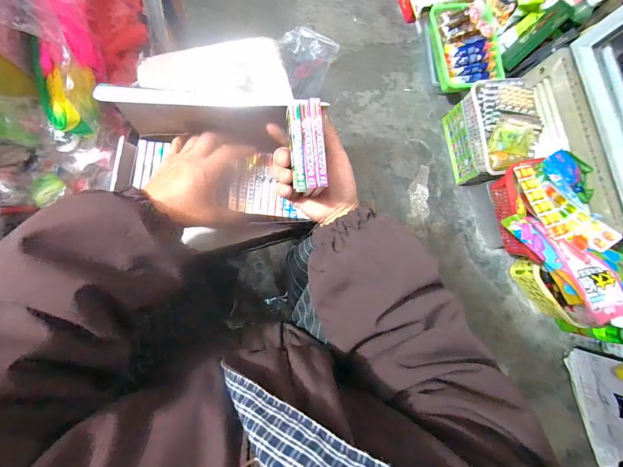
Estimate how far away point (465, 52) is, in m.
0.870
